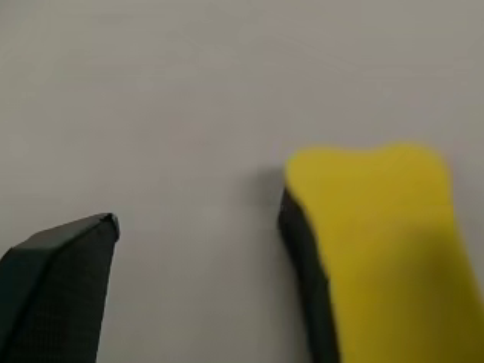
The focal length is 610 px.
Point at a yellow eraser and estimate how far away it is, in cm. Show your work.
Location: (400, 304)
Edge pixels: (303, 323), (480, 293)
Size in the image = sqrt((480 - 303)^2 + (323 - 293)^2) = 180 px
Real size ≈ 3.5 cm
Distance = focal length * real size / size in the image = 610 * 3.5 / 180 = 11.9 cm
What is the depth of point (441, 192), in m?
0.13
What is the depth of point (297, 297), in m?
0.13
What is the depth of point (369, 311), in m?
0.11
